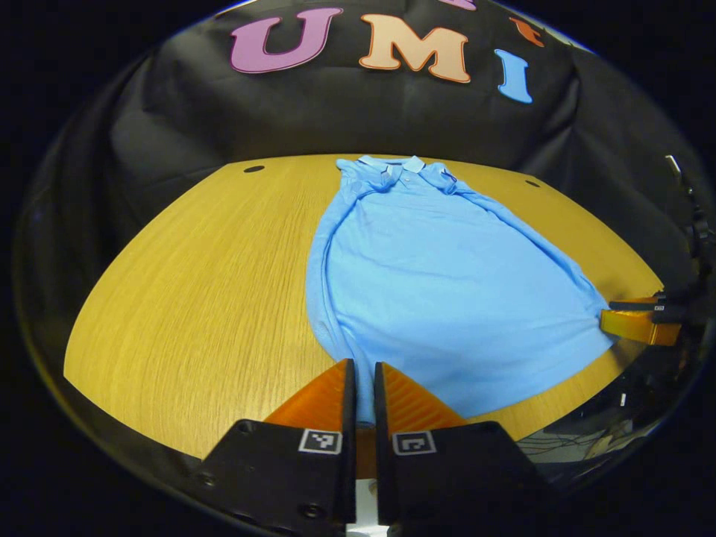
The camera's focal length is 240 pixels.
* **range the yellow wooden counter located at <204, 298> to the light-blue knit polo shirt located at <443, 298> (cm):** 22.0
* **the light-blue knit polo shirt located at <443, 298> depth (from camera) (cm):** 19.9
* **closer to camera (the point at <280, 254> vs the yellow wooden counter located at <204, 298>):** yellow wooden counter located at <204, 298>
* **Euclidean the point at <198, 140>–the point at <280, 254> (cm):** 63.3
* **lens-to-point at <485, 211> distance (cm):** 34.2
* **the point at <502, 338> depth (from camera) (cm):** 16.3
